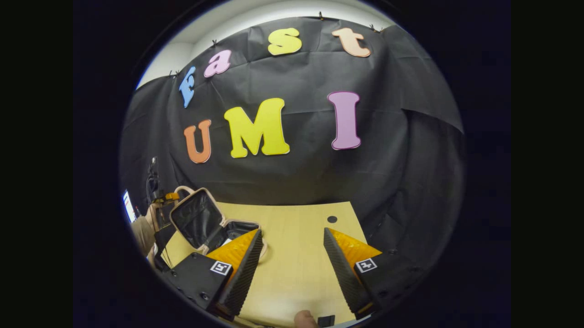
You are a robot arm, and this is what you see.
The point at (198, 182) and the point at (223, 162): distance in cm? No need to be exact. Just the number.

32

Estimate depth: the point at (366, 99). I need it in cm. No need to be exact. Just the number.

57

What is the true 3D distance from the point at (323, 81) to the point at (369, 241) in cm? No need to be exact. Just the number.

142

how far is it the point at (366, 99) to the point at (304, 197)
I need it in cm. No need to be exact. Just the number.

70

Say the depth of the point at (323, 81). I need it in cm. No need to be exact. Just the number.

55

What is the depth value of the point at (304, 197) in cm? No need to be exact. Just the number.

87

Depth order question: does the point at (223, 162) come after the point at (369, 241) going away from the camera? Return a boolean.

False

